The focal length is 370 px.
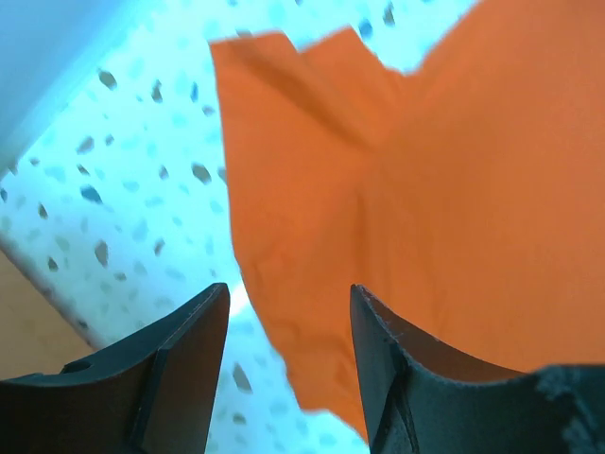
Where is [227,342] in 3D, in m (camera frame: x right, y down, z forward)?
(-0.071, 0.098, 0.320)

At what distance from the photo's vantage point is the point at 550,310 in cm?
29.9

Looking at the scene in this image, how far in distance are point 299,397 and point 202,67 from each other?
0.969 feet

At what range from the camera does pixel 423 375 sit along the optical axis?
0.06 meters

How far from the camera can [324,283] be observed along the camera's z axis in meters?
0.31

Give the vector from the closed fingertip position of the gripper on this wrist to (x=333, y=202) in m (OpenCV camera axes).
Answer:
(0.029, -0.047, 0.160)

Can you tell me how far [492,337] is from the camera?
11.92 inches

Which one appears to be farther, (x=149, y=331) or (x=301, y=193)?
(x=301, y=193)

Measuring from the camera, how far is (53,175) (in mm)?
327

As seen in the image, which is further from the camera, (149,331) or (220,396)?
(220,396)

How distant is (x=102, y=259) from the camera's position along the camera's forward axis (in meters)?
0.33

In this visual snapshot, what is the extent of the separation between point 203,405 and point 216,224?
0.22m

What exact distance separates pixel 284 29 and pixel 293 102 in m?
0.06

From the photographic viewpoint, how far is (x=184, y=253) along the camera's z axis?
0.32 m

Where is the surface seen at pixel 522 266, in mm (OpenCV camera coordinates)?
(175, 30, 299)

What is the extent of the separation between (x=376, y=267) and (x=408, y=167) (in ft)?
0.28

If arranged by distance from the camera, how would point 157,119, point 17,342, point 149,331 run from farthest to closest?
point 157,119 > point 17,342 > point 149,331

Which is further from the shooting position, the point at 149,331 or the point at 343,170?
the point at 343,170

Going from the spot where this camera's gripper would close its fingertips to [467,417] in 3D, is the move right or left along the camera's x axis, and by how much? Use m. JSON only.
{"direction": "right", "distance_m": 0.030}

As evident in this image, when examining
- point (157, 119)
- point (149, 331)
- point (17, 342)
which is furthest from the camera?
point (157, 119)

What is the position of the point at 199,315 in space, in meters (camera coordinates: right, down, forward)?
(-0.032, 0.025, 0.107)

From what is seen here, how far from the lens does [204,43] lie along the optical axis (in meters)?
0.31

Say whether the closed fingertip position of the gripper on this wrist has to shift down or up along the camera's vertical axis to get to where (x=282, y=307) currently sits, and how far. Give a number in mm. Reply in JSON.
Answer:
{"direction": "down", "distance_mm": 42}

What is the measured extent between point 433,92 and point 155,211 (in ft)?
0.84

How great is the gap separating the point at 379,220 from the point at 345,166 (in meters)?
0.05

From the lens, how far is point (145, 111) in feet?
1.05

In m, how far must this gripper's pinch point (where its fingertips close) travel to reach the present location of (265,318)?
0.18
